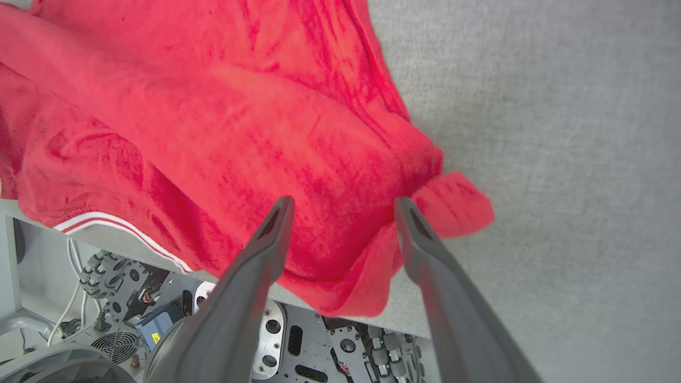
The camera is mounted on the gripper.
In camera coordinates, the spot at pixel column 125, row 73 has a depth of 14.4 centimeters.
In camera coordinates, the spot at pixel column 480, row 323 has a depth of 6.0 centimeters.
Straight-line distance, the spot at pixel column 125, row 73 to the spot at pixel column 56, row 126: 11.3 centimeters.
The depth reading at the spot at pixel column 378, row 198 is 14.2 centimeters.
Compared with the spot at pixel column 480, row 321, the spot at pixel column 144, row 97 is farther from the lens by 8.2 centimeters.
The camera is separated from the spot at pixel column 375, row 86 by 14.1 centimeters.
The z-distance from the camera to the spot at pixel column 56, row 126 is 19.4 centimeters.
